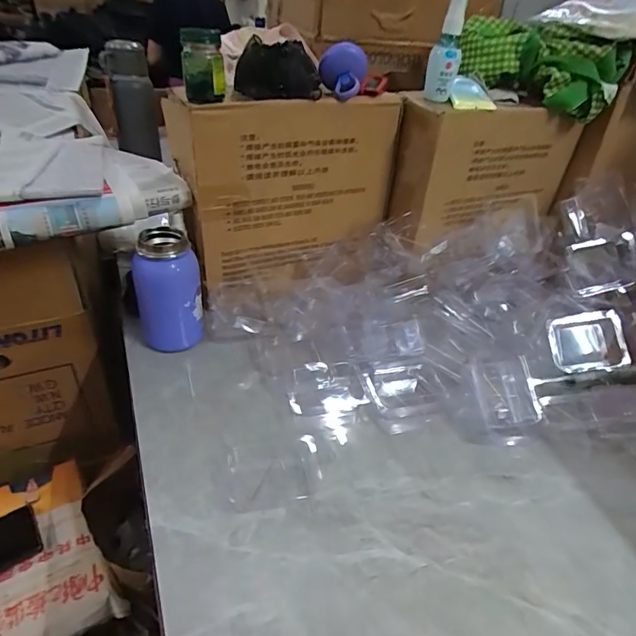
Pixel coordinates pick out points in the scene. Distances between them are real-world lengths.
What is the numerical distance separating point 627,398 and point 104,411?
2.505ft

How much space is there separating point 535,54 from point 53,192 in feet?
2.11

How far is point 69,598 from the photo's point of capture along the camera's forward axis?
1.880ft

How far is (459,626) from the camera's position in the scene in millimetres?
341

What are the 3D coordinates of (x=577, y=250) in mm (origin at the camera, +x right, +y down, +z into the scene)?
(352, -91, 601)

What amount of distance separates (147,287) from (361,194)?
32.1 centimetres

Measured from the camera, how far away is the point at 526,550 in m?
0.39

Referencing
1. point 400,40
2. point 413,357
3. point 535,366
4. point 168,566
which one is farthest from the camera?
point 400,40

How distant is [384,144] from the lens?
61.3 cm

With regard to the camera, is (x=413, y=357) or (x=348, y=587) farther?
(x=413, y=357)

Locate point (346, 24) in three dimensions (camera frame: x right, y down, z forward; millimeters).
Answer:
(50, -519, 785)

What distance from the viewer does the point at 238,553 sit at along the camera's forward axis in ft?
1.21

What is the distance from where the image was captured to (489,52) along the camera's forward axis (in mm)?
640

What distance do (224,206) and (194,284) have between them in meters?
0.11

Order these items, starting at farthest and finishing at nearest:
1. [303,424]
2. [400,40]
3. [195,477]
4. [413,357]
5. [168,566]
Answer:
[400,40]
[413,357]
[303,424]
[195,477]
[168,566]

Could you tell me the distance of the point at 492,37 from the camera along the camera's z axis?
2.068 feet

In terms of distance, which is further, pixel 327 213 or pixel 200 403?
pixel 327 213

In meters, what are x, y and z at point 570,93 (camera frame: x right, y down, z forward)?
(0.338, -0.300, 0.594)

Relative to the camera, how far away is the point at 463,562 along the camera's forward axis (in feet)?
1.25

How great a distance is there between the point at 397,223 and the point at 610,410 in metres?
0.35

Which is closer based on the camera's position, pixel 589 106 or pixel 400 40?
pixel 589 106

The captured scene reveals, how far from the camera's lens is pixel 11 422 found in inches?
27.15

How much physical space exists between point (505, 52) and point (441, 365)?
0.46 metres
